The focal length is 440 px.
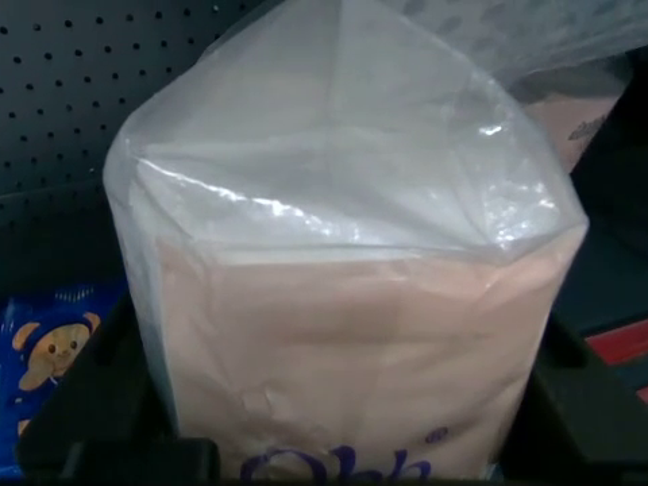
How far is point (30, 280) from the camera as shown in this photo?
1.398ft

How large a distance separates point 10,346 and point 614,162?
737mm

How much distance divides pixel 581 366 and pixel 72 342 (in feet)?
1.11

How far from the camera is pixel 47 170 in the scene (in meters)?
0.45

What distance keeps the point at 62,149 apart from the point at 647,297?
62.6 centimetres

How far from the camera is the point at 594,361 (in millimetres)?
90

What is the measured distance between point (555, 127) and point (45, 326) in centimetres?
44.8

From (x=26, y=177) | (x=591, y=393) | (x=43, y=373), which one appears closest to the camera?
(x=591, y=393)

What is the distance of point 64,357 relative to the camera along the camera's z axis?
314 mm

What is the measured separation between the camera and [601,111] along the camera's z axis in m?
0.40

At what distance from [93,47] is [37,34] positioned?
0.145ft

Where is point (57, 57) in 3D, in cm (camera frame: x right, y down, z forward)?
(-23.6, -16.4, 37.8)

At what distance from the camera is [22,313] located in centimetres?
33.5

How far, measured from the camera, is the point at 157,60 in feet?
1.35

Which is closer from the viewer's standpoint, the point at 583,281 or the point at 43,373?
the point at 43,373

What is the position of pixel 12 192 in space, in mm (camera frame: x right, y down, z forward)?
(-329, -54, 447)

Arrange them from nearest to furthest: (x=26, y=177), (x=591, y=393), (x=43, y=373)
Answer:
(x=591, y=393), (x=43, y=373), (x=26, y=177)

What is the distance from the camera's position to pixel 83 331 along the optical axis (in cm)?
32.9

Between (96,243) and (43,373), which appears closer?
(43,373)

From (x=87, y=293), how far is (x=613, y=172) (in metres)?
0.66

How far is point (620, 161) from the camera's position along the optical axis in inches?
25.46

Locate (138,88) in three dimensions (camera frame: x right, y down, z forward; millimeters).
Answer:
(-181, -150, 422)

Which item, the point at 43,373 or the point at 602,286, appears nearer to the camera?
the point at 43,373
